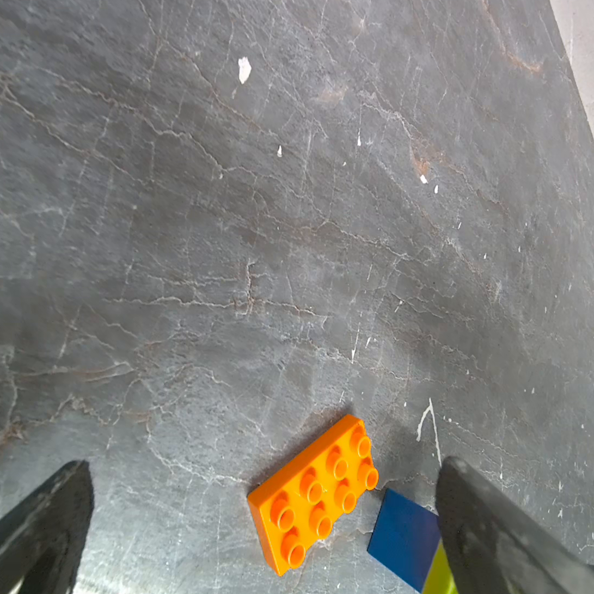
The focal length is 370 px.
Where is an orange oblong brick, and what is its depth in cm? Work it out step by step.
Location: (313, 490)
Opposite edges: (260, 541), (370, 451)
Span in pixels = √((370 - 260)² + (541 - 451)²) = 142 px
Physical span ≈ 6.1 cm
Depth = focal length × physical span / span in pixels = 370 × 6.1 / 142 = 15.9 cm
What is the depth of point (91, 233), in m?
0.117
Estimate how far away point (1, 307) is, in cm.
10.4
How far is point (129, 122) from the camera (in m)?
0.124
